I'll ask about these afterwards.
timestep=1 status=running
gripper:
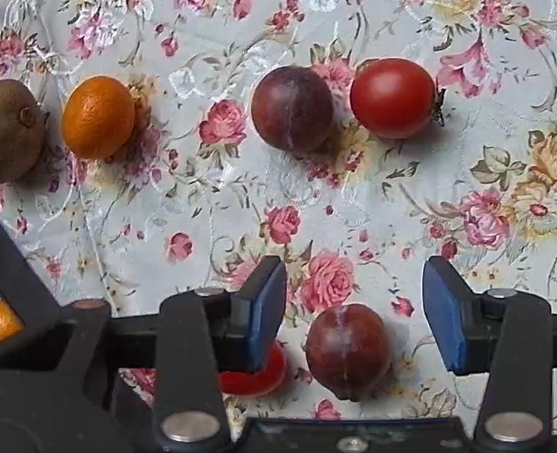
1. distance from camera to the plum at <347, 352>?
0.209 metres or so.
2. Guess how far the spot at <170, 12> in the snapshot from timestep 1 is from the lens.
Its depth is about 0.259 metres.
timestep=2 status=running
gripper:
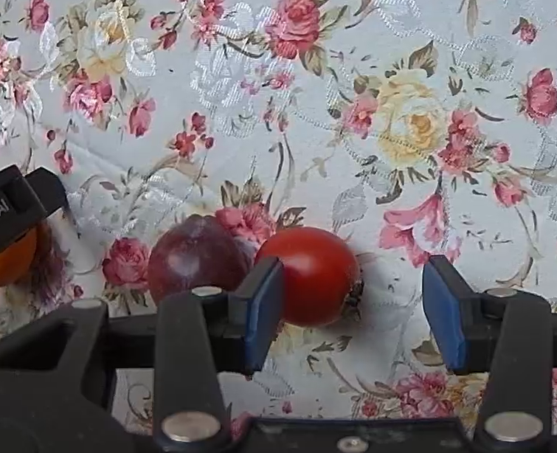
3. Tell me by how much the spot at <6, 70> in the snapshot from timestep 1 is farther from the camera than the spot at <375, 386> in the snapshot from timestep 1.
Around 0.056 metres deeper.
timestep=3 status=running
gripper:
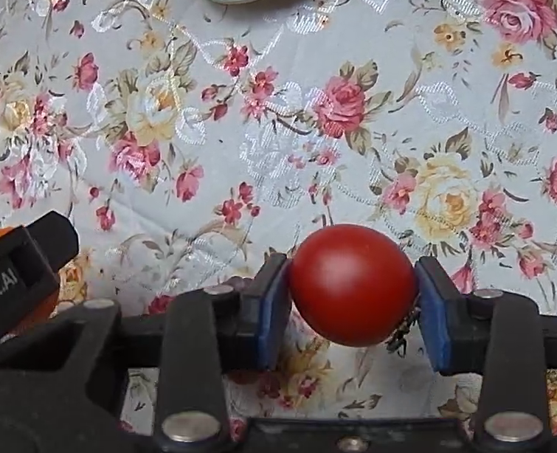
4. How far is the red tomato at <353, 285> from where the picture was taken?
It's about 0.119 metres away.
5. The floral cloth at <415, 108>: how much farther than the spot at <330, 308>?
Just about 0.074 metres.
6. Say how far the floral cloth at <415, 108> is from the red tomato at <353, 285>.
0.101 metres or so.
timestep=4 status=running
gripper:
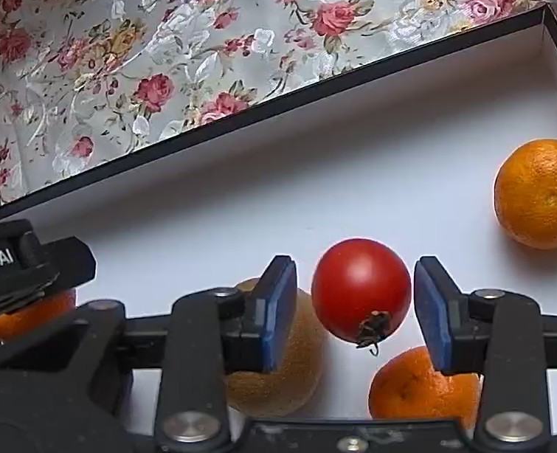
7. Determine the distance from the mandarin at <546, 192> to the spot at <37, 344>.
0.168 metres or so.
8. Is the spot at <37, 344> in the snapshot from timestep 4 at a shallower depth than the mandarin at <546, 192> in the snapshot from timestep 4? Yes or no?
Yes.
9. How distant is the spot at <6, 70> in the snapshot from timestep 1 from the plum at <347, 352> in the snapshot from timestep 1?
Somewhere around 0.247 metres.
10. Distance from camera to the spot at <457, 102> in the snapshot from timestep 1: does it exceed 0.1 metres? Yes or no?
Yes.
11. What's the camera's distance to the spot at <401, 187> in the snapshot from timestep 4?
Roughly 0.233 metres.
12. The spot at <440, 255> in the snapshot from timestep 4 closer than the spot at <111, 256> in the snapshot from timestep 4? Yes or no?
Yes.
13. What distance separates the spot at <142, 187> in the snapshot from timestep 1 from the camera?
I'd estimate 0.264 metres.
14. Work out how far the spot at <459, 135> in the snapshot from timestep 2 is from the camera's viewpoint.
I'd estimate 0.171 metres.
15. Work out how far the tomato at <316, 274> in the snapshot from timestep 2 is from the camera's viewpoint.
Somewhere near 0.165 metres.
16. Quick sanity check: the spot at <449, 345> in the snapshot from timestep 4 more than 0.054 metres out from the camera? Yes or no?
Yes.
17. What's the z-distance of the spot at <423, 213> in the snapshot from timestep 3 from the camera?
0.196 metres.
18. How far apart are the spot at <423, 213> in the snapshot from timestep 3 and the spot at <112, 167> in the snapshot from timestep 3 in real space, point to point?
~0.130 metres
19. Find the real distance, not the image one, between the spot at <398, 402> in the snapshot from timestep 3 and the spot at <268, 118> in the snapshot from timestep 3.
Around 0.120 metres, point to point.
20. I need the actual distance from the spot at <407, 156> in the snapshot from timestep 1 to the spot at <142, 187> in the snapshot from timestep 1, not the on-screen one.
Somewhere around 0.127 metres.
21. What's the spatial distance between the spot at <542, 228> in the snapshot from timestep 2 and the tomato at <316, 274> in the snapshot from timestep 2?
~0.077 metres
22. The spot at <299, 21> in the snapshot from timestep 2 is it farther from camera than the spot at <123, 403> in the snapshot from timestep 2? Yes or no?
No.
